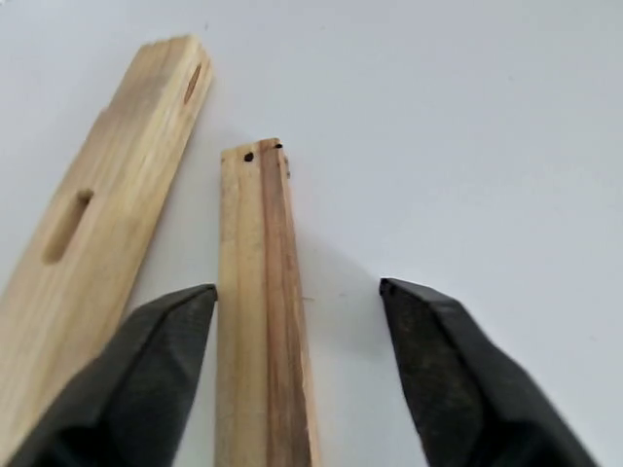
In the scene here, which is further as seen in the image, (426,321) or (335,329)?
(335,329)

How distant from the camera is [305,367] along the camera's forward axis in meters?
0.091

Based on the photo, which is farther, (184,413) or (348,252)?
(348,252)

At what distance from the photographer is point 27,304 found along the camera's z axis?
0.098 metres

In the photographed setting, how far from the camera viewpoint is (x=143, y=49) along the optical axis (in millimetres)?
153

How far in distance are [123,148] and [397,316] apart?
4.89 inches

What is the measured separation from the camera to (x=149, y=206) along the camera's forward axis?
12.1 cm

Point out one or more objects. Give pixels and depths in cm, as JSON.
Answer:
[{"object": "short crossbar", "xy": [261, 320], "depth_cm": 9.4}]

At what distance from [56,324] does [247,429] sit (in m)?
0.069

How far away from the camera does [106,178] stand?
11.6 cm

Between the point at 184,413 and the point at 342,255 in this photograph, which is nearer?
the point at 184,413

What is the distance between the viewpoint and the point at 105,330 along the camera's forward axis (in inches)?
4.06

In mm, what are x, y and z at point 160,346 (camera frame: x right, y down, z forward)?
(-32, 19, 66)

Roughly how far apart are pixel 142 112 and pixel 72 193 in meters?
0.045

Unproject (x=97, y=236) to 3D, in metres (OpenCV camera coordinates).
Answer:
(-0.074, -0.008, 0.105)

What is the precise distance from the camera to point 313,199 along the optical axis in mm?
121

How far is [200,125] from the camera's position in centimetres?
15.3

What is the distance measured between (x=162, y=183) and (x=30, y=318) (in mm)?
67
